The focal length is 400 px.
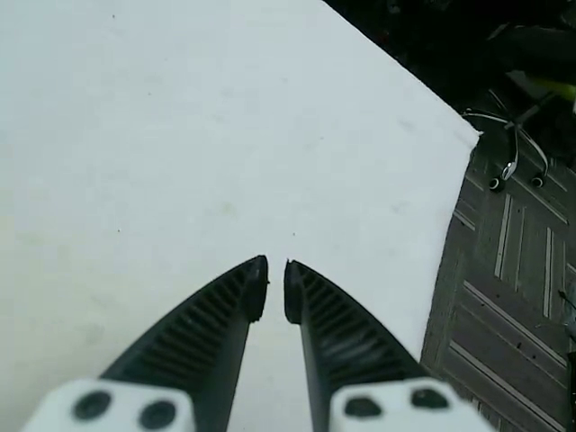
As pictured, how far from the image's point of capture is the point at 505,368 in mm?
1341

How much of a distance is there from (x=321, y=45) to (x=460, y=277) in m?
1.243

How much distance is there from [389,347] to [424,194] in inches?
11.76

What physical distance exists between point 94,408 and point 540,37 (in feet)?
5.438

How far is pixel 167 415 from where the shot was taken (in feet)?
0.238

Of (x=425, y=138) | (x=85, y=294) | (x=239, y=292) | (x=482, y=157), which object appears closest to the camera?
(x=239, y=292)

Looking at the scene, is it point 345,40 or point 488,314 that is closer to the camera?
point 345,40

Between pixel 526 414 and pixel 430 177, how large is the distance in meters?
1.277

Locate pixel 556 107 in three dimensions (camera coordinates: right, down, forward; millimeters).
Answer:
(1224, -515, 1921)

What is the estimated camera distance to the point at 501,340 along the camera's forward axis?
1.390 metres

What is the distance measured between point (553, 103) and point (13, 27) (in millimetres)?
2194

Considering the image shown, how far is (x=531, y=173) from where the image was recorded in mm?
1986

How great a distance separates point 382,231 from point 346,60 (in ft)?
0.620

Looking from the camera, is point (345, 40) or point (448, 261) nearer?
point (345, 40)

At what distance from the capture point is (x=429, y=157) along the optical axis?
1.316 ft

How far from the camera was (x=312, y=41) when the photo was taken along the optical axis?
1.304ft

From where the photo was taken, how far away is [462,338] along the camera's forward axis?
1318 millimetres

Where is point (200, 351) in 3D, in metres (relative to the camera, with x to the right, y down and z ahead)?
(-0.022, 0.030, 0.092)

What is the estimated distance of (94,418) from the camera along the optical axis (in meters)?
0.070

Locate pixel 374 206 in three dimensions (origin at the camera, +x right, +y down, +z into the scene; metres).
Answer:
(0.064, -0.008, 0.336)

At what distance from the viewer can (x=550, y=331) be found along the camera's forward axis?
151.6cm

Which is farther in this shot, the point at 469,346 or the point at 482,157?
the point at 482,157

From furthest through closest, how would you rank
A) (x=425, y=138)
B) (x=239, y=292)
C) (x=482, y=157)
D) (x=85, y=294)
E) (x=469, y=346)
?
(x=482, y=157), (x=469, y=346), (x=425, y=138), (x=85, y=294), (x=239, y=292)
